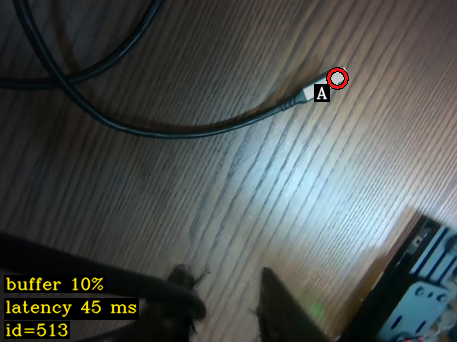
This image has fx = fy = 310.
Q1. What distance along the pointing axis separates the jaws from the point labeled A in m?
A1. approximately 0.121m

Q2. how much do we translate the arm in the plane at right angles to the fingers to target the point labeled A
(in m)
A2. right: 0.064m, up: 0.044m

